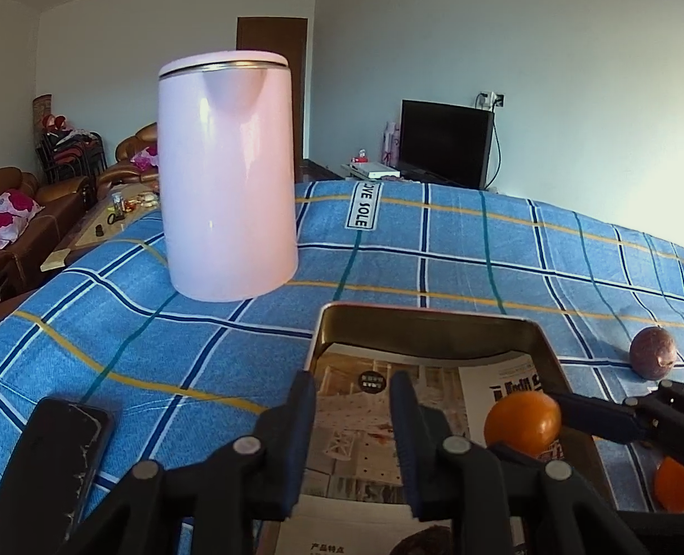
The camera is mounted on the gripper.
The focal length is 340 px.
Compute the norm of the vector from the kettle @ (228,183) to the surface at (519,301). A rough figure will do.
Approximately 292 millimetres
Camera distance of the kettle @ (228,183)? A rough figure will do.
Approximately 255 millimetres
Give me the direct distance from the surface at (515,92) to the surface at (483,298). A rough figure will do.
Approximately 1596 millimetres
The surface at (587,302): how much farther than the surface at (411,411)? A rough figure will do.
Approximately 223 millimetres
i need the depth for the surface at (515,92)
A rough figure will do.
Approximately 1362 millimetres
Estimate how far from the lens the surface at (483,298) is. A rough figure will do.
Approximately 312 millimetres
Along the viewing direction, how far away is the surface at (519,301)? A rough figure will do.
Approximately 309 millimetres
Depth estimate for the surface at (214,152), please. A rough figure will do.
Approximately 239 millimetres
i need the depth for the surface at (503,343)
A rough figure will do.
Approximately 217 millimetres
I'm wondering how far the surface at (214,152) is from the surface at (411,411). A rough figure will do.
Approximately 234 millimetres
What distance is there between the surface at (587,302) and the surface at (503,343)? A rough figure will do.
Approximately 195 millimetres
